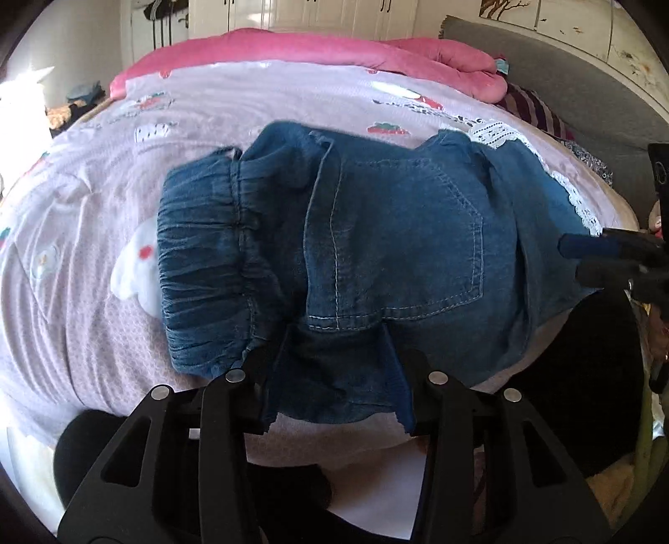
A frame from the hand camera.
Judging from the image, how far is the point at (324, 231) from the point at (463, 257)?
a) 7.7 centimetres
b) 3.8 centimetres
c) 1.9 centimetres
d) 15.5 centimetres
a)

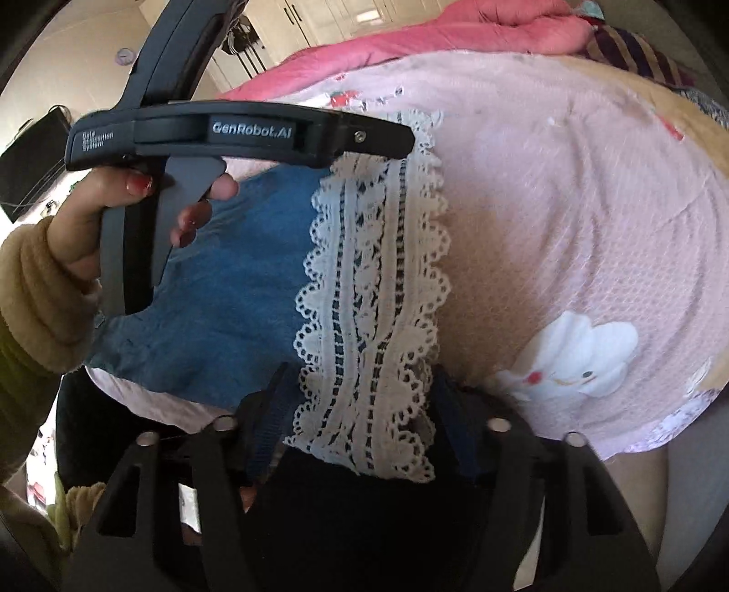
Judging from the image, how far is the point at (420, 509) from the point at (549, 383)?
a) 8.0 centimetres
b) 13.4 centimetres
a)

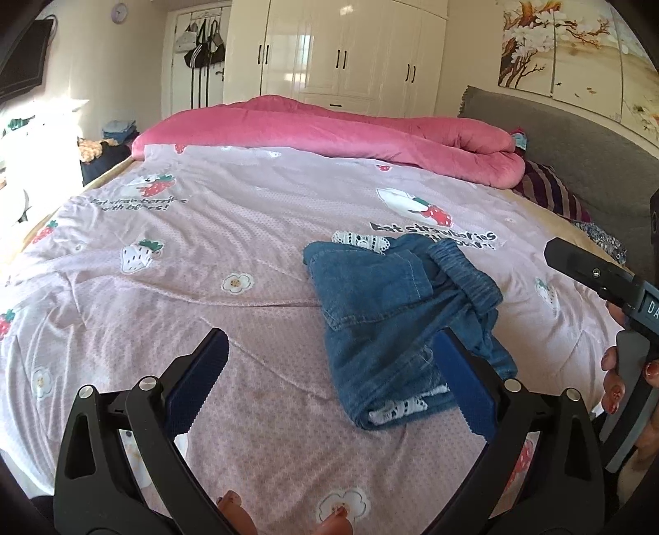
Judging from the image, how far is the point at (164, 95) from the point at (352, 412)?
a) 1071.8 centimetres
b) 1814.1 centimetres
c) 374.1 centimetres
d) 633.3 centimetres
c)

